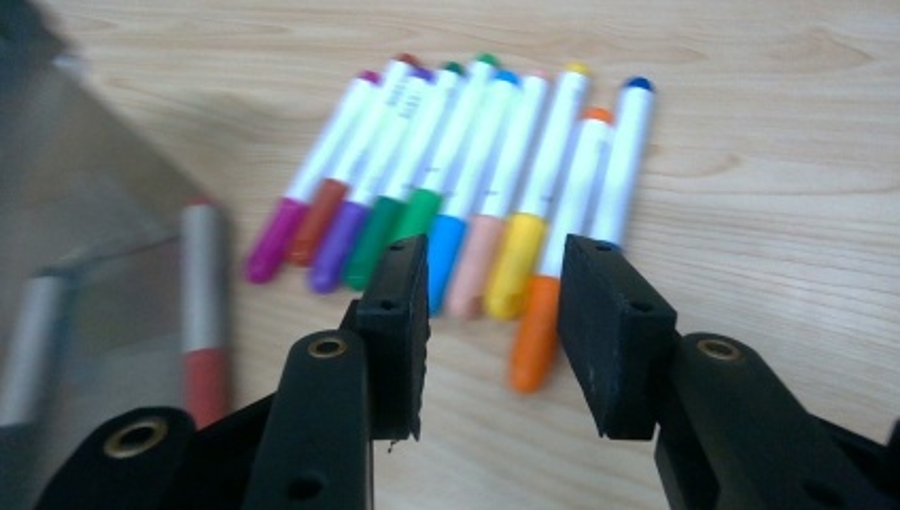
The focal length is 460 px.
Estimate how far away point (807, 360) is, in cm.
16.9
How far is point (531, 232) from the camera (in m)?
0.200
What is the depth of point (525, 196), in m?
0.207
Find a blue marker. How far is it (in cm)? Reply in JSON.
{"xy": [448, 228], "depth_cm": 21.0}
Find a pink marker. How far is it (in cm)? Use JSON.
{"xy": [264, 260], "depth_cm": 23.1}
